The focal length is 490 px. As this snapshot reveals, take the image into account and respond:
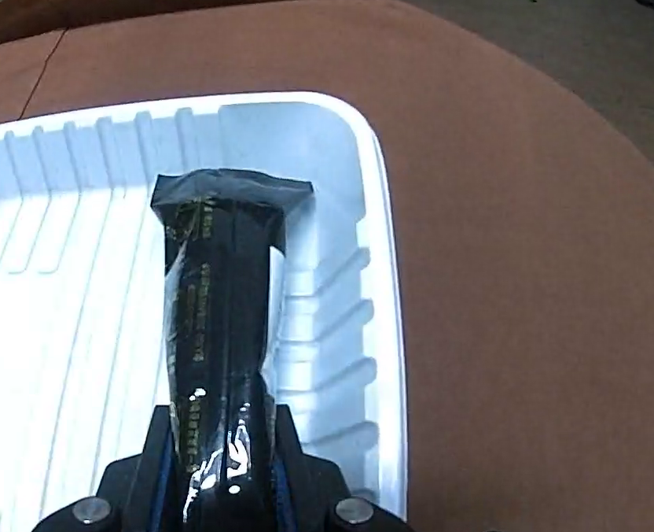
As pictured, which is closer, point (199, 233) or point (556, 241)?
point (199, 233)

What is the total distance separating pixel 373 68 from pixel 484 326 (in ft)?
0.456

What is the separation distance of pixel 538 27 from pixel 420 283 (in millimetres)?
1275

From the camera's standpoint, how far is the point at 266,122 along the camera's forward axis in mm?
165

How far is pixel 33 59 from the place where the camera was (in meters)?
0.251

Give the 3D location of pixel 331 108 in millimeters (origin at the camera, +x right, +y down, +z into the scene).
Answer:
(3, -53, 159)

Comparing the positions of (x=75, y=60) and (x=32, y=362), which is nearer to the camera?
(x=32, y=362)

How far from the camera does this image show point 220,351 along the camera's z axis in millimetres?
110

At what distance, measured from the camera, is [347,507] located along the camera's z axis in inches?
3.00

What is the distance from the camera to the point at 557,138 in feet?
0.668

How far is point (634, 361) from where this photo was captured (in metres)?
0.147

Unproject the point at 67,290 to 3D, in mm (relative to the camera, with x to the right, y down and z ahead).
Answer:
(-95, 9, 160)

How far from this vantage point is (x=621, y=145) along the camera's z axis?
20.5cm

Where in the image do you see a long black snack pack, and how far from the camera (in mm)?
(225,288), 121 mm

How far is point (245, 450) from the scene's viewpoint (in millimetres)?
97

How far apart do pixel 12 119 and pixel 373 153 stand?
0.669ft

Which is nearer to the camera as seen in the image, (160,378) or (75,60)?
(160,378)

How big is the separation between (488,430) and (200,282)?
0.312ft
